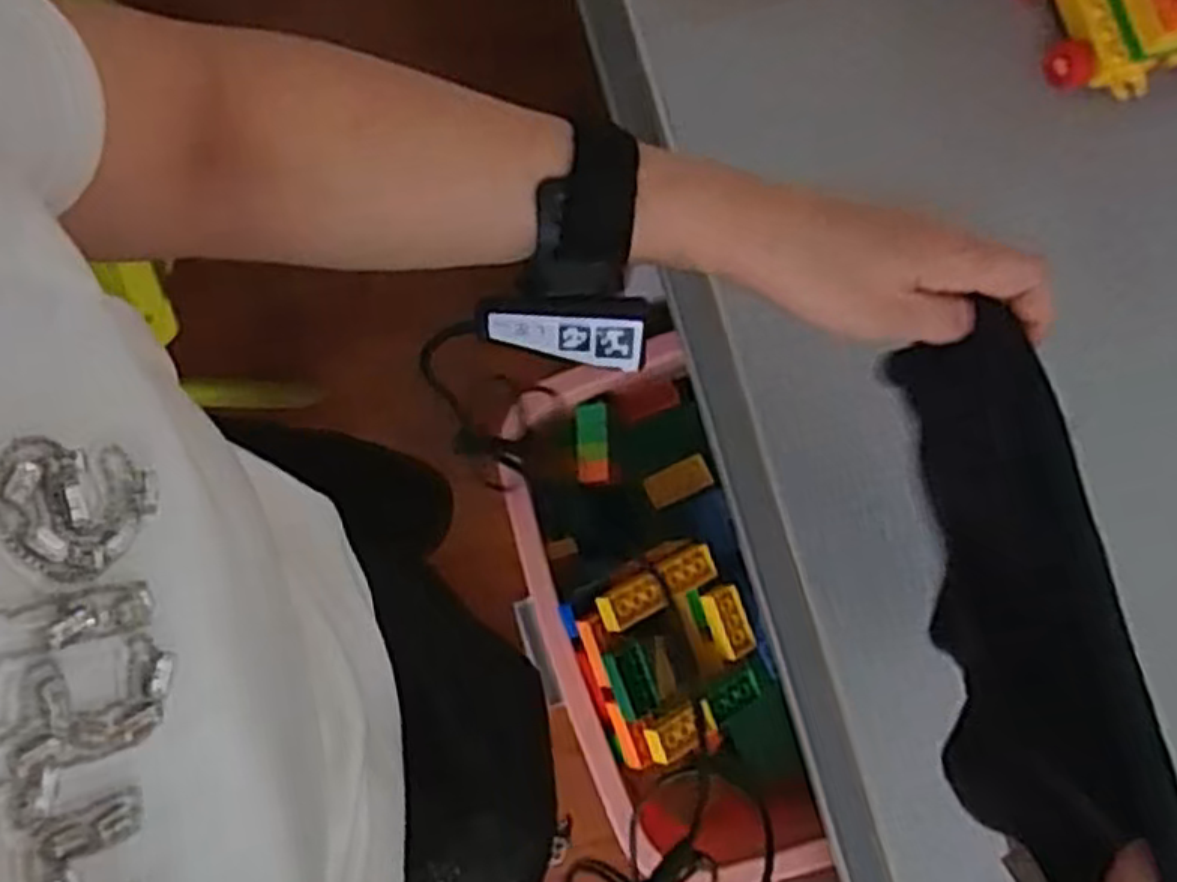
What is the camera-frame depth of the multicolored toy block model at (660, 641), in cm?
94.7
